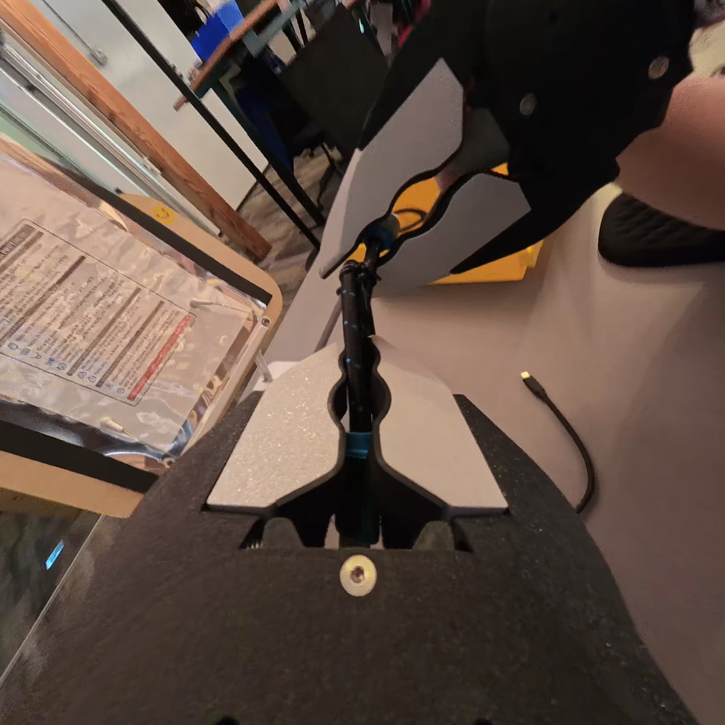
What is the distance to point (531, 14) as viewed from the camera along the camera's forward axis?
0.101 metres

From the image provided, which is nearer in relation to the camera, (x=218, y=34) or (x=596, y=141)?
(x=596, y=141)

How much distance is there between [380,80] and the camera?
1.290 meters

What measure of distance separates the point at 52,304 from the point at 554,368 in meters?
0.524

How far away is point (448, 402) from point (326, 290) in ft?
1.971

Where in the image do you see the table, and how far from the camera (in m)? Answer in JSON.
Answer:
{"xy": [509, 373], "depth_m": 0.342}

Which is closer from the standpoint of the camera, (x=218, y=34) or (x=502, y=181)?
(x=502, y=181)

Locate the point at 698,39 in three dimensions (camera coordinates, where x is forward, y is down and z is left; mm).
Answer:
(481, -511, -531)

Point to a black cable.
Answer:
[355,313]

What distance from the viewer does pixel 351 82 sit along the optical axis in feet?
4.053

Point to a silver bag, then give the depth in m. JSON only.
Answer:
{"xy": [117, 333], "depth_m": 0.341}

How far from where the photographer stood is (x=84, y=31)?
3.459 meters

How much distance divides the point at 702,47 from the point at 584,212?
37.1 centimetres

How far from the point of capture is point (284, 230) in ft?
10.565

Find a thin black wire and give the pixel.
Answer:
[565,427]

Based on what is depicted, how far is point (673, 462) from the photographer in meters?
0.234

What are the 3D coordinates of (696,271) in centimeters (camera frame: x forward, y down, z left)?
(29.4, -8.8, -32.3)

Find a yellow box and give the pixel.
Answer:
(494, 266)

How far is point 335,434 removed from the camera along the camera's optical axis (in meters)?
0.080

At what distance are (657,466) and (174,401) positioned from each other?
0.468 meters

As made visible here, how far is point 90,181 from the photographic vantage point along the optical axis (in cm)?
34.5

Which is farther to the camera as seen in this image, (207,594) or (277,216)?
(277,216)
